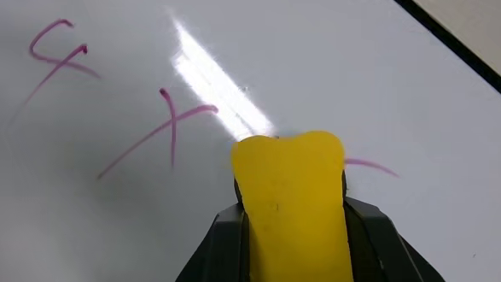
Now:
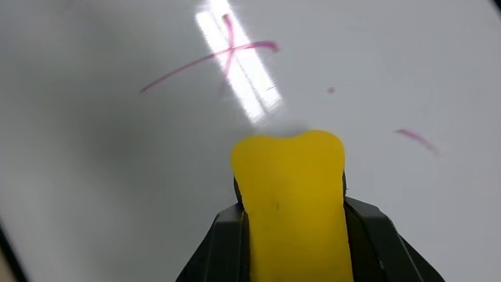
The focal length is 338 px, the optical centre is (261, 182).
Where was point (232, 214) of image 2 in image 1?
on the gripper
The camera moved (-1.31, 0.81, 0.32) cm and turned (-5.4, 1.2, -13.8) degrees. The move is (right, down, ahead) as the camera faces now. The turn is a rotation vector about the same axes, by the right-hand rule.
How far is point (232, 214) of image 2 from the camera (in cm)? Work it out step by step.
In image 1: it moves with the camera, so can't triangulate
Depth ~ 8.5 cm
